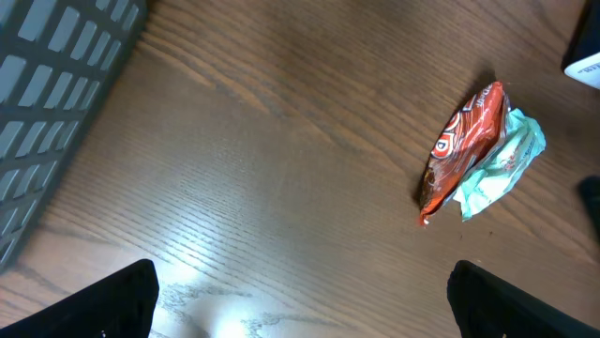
[request] Is the orange-red snack wrapper @ (x=472, y=136) rightward of where the gripper currently is? Return a boolean.
[reply] True
[request] The mint-green pouch @ (x=488, y=181), relative to the gripper: left side or right side? Answer in a sentence.
[reply] I'd say right.
[request] From the tips of the fingers, how far forward along the approach axis is the mint-green pouch @ (x=488, y=181), in metres? Tell me briefly.
[reply] 0.195 meters or so.
